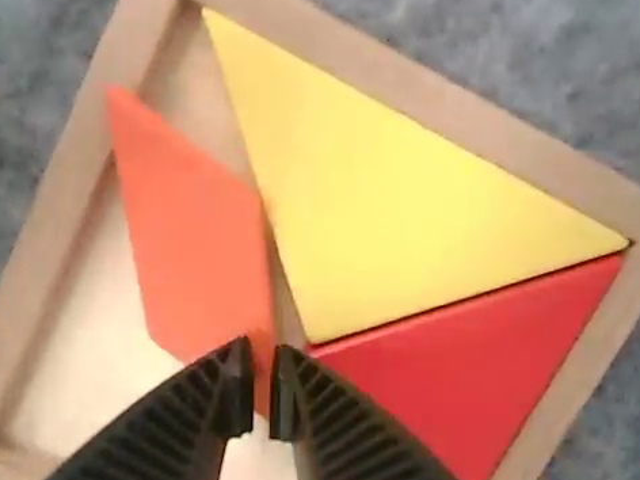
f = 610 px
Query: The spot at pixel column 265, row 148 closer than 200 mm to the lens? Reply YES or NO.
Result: YES.
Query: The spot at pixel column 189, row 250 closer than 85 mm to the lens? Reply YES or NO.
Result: NO.
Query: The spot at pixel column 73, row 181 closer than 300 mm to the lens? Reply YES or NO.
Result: YES.
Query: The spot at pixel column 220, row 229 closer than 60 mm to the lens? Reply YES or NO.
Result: NO.
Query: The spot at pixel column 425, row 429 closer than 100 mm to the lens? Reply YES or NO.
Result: NO.
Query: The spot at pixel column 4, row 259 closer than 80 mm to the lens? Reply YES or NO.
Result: NO.
